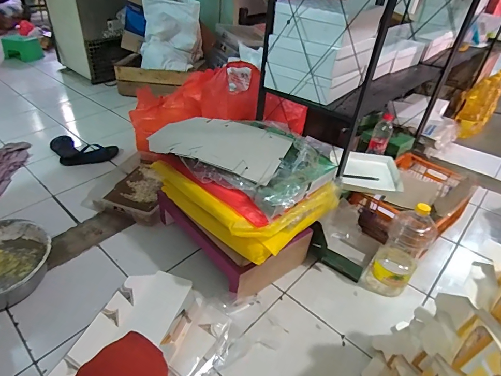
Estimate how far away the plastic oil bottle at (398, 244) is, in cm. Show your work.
Opposite edges: (429, 204), (375, 293)
Real size ≈ 28.9 cm
Size in the image = √((429 − 375)² + (293 − 204)²) = 104 px
Focal length ≈ 330 px
Depth = focal length × real size / size in the image = 330 × 28.9 / 104 = 91.7 cm
